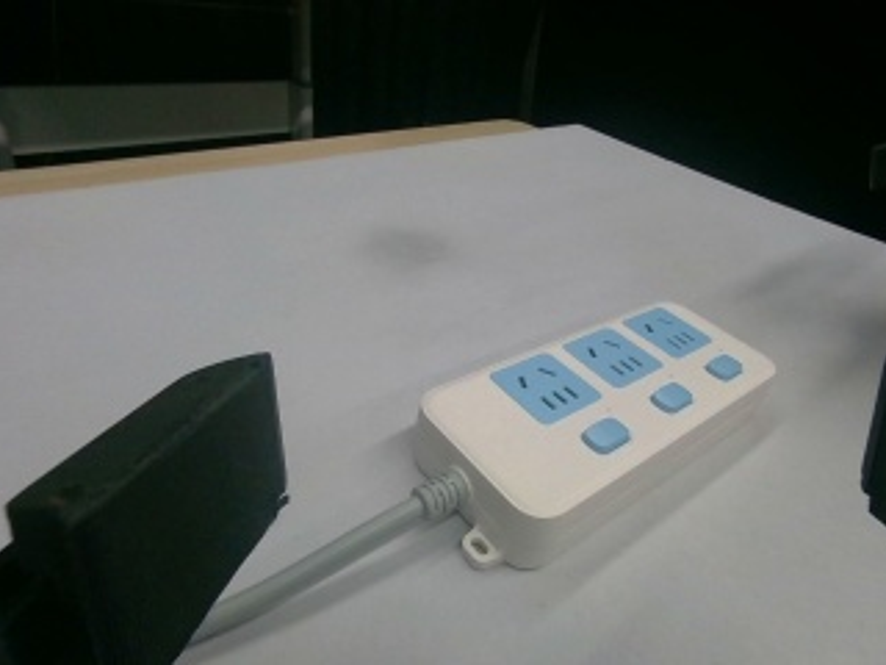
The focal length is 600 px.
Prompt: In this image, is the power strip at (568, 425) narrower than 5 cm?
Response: No.

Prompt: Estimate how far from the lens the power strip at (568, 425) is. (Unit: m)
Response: Roughly 0.224 m.

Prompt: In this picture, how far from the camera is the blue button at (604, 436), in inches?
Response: Roughly 8.7 in.

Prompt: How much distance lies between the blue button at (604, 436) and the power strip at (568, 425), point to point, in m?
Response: Roughly 0.014 m.

